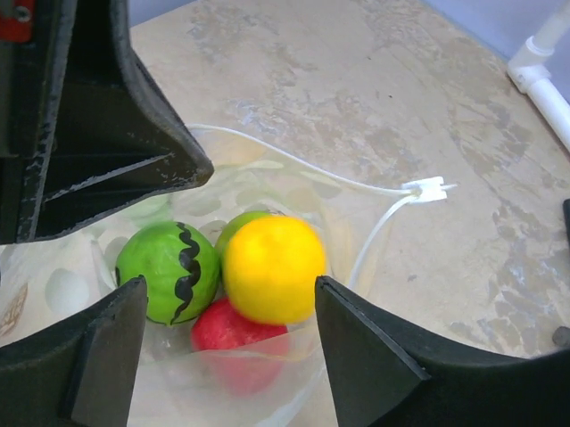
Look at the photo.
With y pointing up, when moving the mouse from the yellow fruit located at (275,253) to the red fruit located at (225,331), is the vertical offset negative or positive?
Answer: negative
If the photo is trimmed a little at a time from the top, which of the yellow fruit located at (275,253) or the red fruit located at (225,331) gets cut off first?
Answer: the yellow fruit
